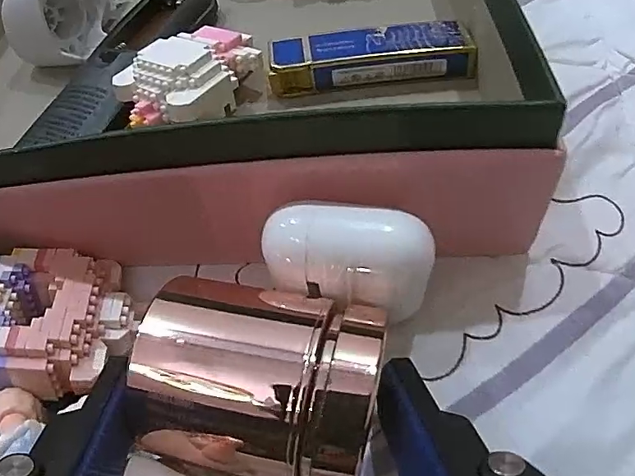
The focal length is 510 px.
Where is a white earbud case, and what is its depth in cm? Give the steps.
Position in the image: (347, 255)
Opposite edges: (264, 227), (429, 277)
Size in the image = √((429 − 264)² + (277 − 227)²) = 172 px
Real size ≈ 4.2 cm
Depth = focal length × real size ÷ size in the image = 510 × 4.2 ÷ 172 = 12.5 cm
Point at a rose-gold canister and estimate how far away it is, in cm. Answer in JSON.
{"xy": [250, 378], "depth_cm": 10.0}
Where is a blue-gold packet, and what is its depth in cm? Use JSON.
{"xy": [372, 57], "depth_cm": 17.4}
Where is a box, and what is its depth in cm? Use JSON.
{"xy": [184, 205], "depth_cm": 13.5}
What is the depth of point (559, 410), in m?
0.11
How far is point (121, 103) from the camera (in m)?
0.20
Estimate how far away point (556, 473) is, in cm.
10.4
